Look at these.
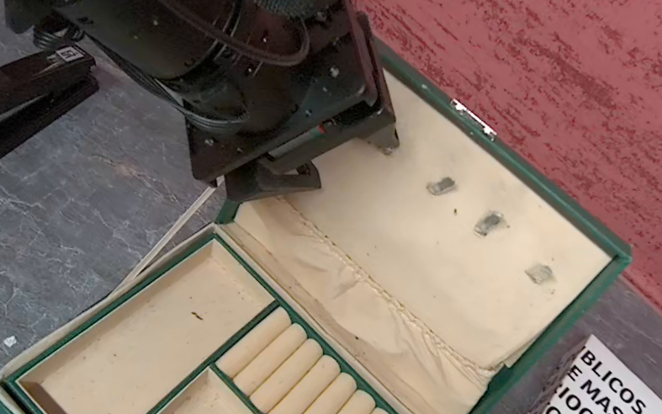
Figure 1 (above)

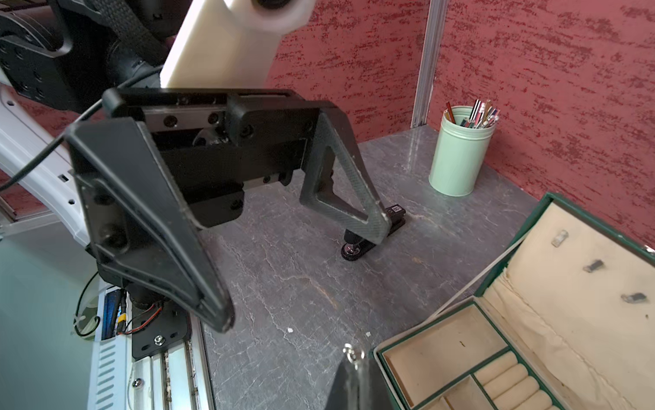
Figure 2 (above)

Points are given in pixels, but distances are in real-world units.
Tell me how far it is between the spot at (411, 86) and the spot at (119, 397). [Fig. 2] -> About 90.7 cm
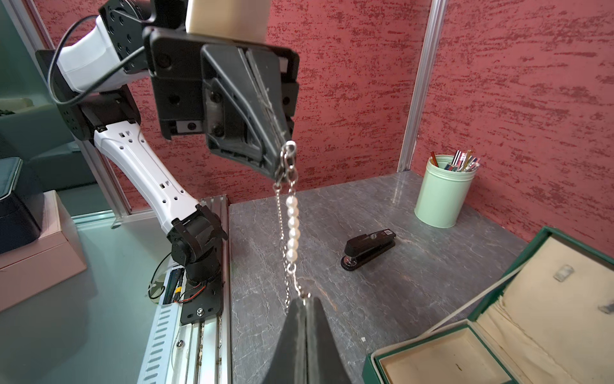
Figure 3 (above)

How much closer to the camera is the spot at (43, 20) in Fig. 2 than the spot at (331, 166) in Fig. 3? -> 62.1 cm
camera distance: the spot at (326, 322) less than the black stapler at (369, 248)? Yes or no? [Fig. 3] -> Yes
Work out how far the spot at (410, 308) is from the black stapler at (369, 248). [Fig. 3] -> About 12.8 cm
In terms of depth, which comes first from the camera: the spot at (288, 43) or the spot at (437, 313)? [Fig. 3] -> The spot at (437, 313)
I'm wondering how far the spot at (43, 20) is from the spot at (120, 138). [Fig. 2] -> About 16.1 cm
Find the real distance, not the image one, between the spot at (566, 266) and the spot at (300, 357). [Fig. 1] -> About 18.2 cm
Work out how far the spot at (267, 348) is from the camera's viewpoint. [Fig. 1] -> About 37.9 cm
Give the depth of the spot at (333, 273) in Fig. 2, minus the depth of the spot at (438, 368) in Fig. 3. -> 21.3 cm
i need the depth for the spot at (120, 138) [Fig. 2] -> About 11.1 cm
